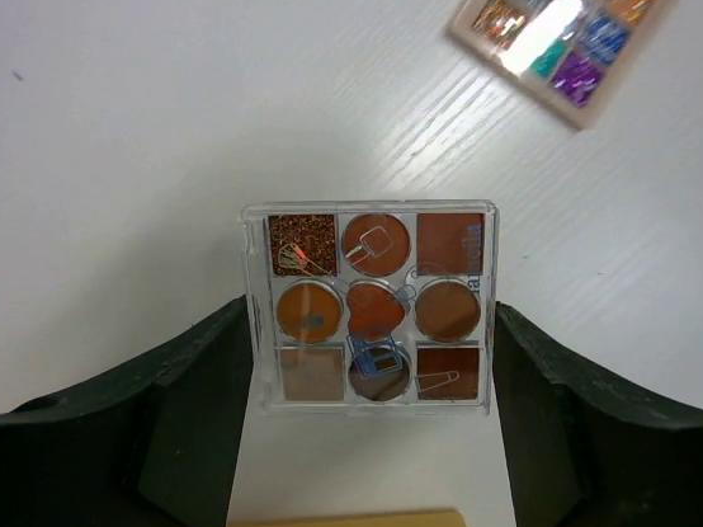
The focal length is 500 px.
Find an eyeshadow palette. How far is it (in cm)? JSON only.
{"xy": [373, 304], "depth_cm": 13.4}
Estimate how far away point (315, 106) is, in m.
0.198
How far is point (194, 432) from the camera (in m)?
0.101
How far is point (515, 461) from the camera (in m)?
0.123
